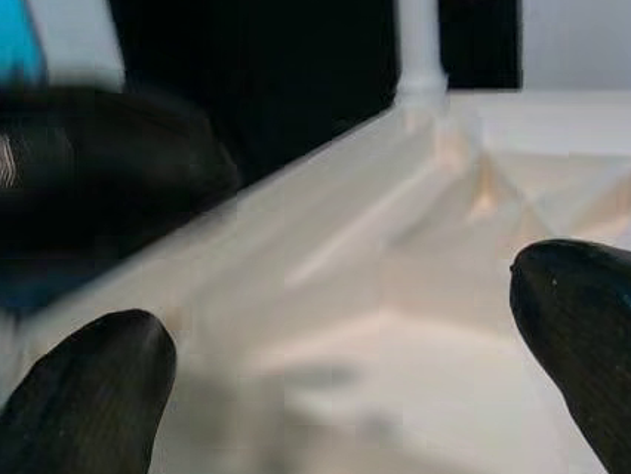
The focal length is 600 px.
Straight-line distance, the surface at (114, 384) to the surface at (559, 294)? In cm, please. 6.3 centimeters
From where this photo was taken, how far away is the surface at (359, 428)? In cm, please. 24.0 centimeters
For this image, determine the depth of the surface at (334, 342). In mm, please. 295 millimeters
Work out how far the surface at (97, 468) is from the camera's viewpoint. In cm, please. 6.9 centimeters
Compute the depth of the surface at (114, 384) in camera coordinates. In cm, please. 7.7 centimeters
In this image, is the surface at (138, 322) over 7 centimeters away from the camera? yes
